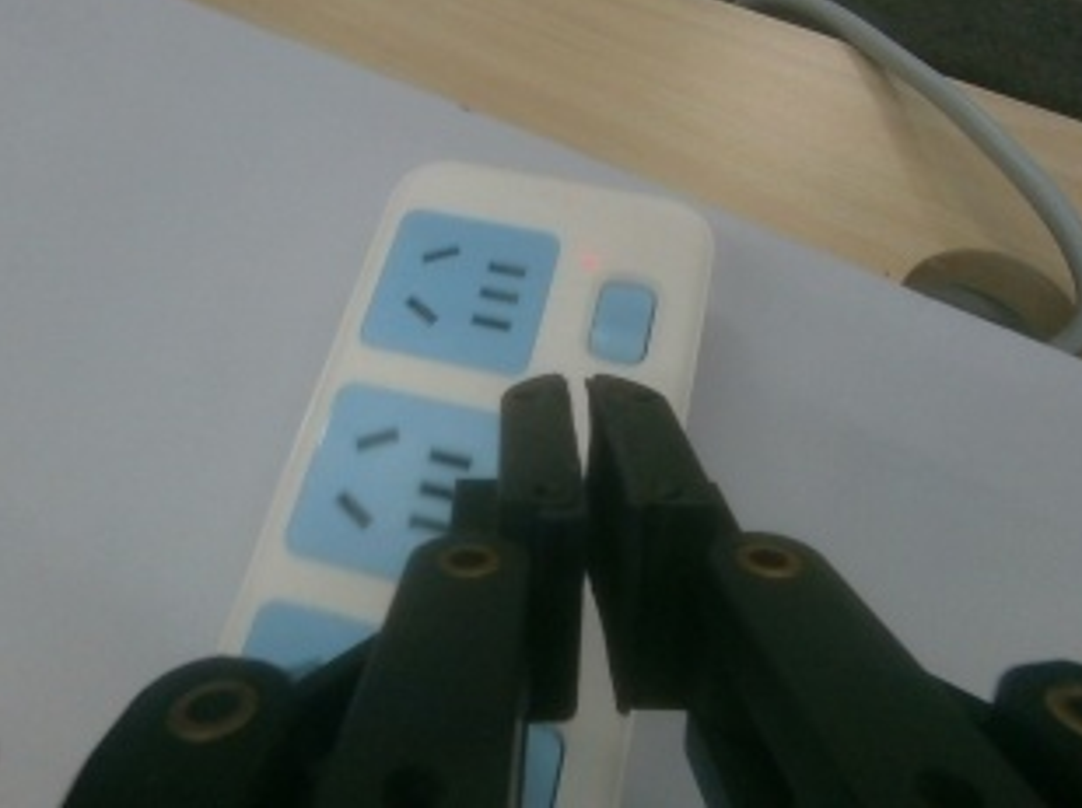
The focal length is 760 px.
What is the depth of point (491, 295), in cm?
15.5
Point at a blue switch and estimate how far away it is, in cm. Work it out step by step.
Position in the image: (625, 320)
Edge pixels: (593, 316), (648, 327)
Size in the image = sqrt((648 - 593)^2 + (327 - 316)^2) = 56 px
Physical size: about 1.1 cm
Depth = focal length * physical size / size in the image = 760 * 1.1 / 56 = 14.9 cm
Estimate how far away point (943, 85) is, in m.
0.225
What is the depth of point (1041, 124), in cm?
23.5
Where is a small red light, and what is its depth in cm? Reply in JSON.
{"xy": [586, 264], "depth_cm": 15.8}
